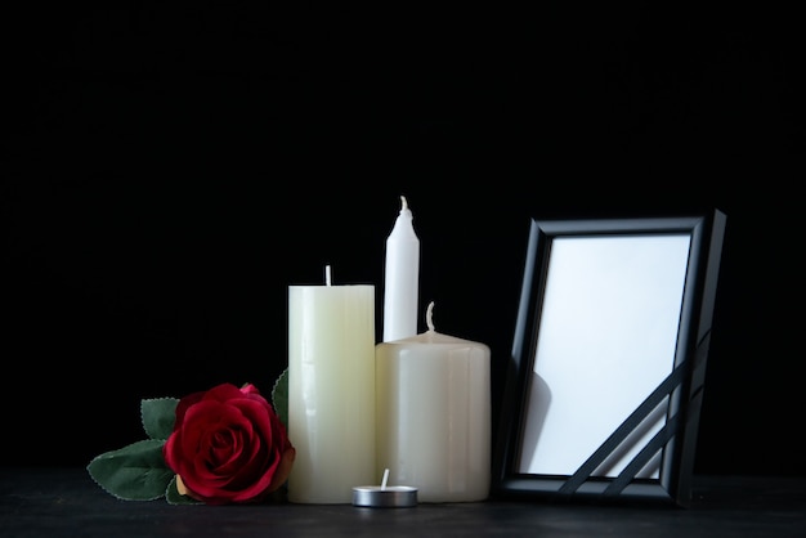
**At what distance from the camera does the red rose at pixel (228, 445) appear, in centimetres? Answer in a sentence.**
In this image, the depth of the red rose at pixel (228, 445) is roughly 120.1 centimetres.

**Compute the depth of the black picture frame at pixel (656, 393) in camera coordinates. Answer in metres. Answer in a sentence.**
The estimated depth of the black picture frame at pixel (656, 393) from the camera is 1.194 metres.

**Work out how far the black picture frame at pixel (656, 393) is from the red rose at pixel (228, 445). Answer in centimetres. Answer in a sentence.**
The 3D distance between the black picture frame at pixel (656, 393) and the red rose at pixel (228, 445) comes to 25.0 centimetres.

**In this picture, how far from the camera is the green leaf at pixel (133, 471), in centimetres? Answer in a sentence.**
In camera coordinates, the green leaf at pixel (133, 471) has a depth of 123.5 centimetres.

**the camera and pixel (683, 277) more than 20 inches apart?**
Yes

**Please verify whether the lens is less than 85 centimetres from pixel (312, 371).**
No

